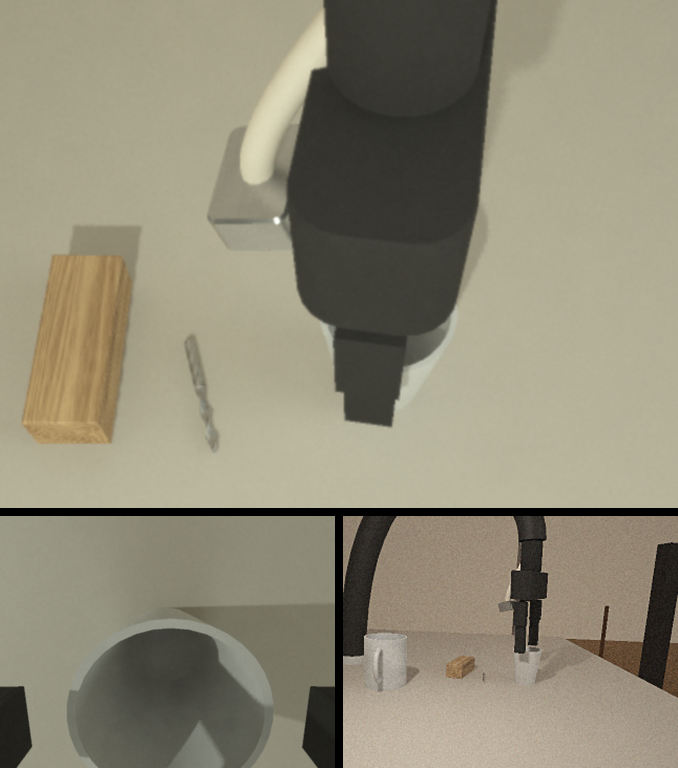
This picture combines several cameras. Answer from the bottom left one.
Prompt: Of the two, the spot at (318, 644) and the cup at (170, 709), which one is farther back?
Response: The spot at (318, 644)

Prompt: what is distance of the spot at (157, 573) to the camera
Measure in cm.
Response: 16.9 cm

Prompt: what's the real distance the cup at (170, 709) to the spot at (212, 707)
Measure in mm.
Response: 27 mm

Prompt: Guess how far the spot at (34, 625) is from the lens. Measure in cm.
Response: 17.6 cm

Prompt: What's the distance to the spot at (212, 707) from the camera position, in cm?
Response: 14.1 cm

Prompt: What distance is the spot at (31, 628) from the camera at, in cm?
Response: 17.7 cm

